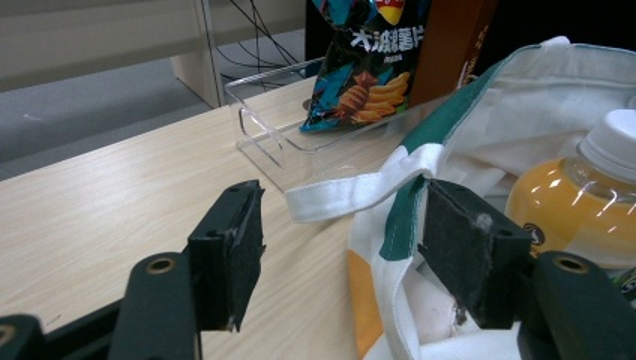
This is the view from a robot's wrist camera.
what depth is the spot at x=327, y=92 at
37.9cm
What distance separates the spot at x=603, y=51 from the camera?
25.9cm
how far away is the spot at x=437, y=248 from the camera in this shot
9.9cm
How far does the camera sit from the spot at x=41, y=210?
30.8cm
Is the distance from the camera to the spot at x=176, y=135 smaller than the distance from the camera to the spot at x=207, y=299? Yes or no?
no
What's the distance to the spot at x=603, y=206 from the camera position?
13.8cm
